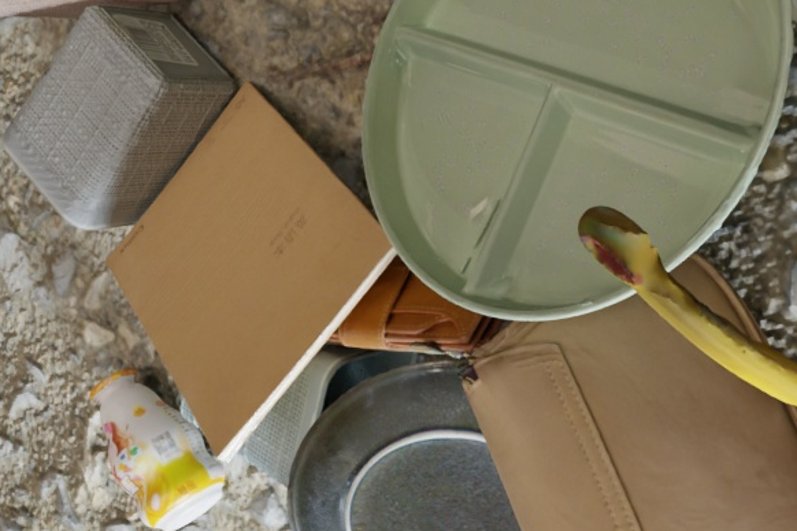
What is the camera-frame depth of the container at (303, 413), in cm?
75.4
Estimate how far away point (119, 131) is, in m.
0.748
